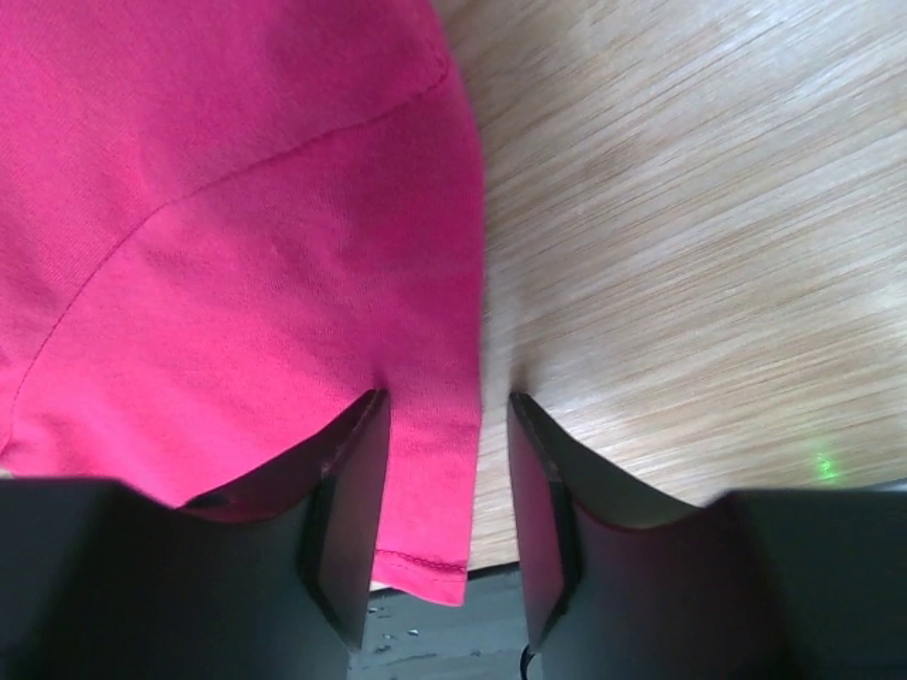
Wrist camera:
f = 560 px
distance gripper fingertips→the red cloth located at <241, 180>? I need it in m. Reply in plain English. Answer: The Euclidean distance from the gripper fingertips to the red cloth located at <241, 180> is 0.075 m.
